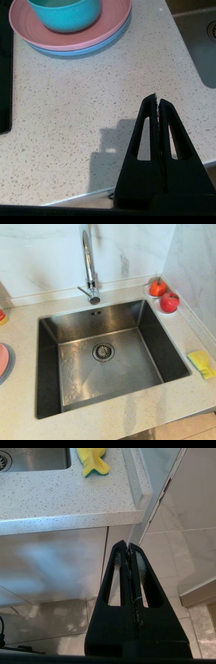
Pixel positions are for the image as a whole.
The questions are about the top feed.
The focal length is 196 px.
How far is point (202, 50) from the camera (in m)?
0.608
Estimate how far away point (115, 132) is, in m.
0.265
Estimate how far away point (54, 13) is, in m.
0.275
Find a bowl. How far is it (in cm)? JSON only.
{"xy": [64, 13], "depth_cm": 27.7}
